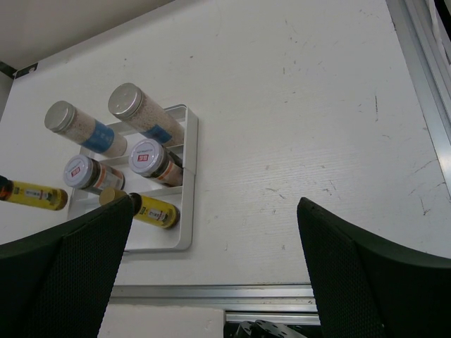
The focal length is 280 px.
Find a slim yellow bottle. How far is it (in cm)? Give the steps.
Pixel: (15, 191)
Opposite edges: (30, 206), (34, 184)
Span in pixels = sqrt((34 - 30)**2 + (206 - 184)**2) = 22 px
True span ~ 4.0 cm
Distance from the camera = focal length * true span / span in pixels = 280 * 4.0 / 22 = 50.9 cm
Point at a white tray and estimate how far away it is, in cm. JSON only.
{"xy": [146, 237], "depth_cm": 50.5}
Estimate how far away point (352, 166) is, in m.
0.404
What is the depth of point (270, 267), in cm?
40.4
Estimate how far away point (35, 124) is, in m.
0.795
